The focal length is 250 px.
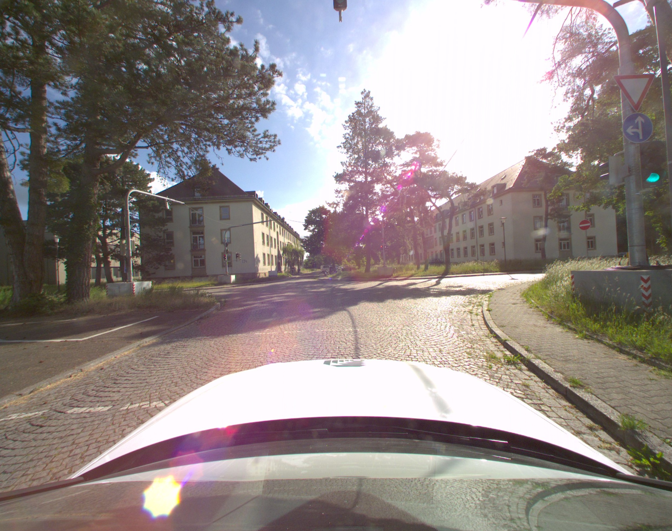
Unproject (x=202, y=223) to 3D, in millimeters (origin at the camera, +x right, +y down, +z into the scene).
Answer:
(-22850, -6551, 41609)

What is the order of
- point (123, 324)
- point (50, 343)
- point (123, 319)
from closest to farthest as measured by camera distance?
point (50, 343) → point (123, 324) → point (123, 319)

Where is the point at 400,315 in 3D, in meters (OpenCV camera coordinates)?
(1.74, 1.47, 7.28)

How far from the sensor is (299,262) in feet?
193

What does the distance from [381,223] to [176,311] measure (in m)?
23.8

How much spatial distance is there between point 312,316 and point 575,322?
238 inches

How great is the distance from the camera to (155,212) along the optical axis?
33.1 metres

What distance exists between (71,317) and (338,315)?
31.4 ft

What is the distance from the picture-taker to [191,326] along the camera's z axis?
729 centimetres

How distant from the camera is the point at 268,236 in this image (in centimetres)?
4666

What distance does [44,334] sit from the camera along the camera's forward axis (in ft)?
21.5

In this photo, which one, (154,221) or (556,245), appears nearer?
(154,221)

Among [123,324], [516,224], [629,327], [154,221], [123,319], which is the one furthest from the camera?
[516,224]

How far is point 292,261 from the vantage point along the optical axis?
2230 inches

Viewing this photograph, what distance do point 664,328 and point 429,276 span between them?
2079cm

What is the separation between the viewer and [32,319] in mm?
8593

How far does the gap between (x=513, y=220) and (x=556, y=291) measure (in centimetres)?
3998

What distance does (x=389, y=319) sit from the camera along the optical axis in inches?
266

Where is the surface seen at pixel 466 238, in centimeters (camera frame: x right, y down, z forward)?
(2658, -521, 5305)

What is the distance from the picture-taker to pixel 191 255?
37.3 metres

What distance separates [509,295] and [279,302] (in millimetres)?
9568

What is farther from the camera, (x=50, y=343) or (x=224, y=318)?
(x=224, y=318)

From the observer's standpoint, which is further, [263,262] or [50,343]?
[263,262]
